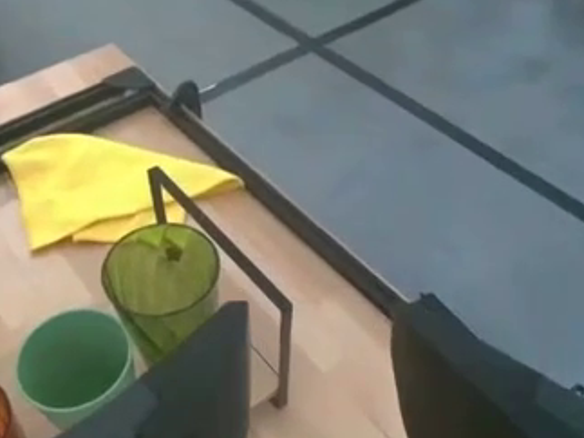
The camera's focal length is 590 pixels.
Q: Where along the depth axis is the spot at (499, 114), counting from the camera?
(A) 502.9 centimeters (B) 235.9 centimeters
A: B
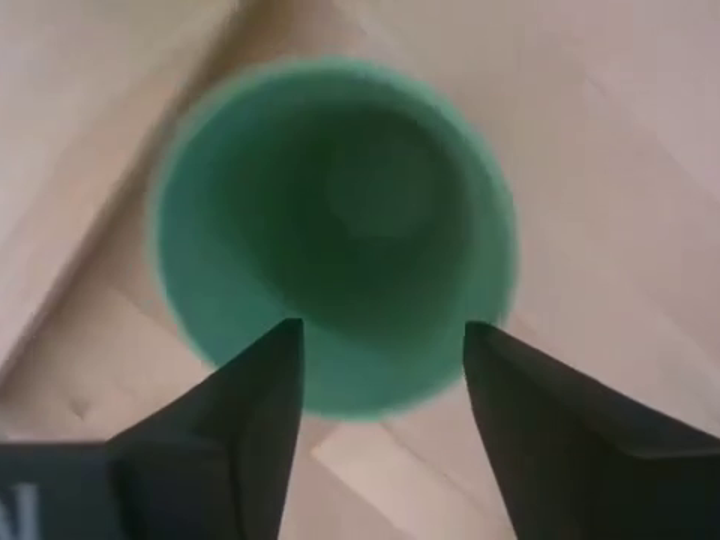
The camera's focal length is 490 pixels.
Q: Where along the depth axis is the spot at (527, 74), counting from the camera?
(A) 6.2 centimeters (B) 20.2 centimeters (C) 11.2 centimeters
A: B
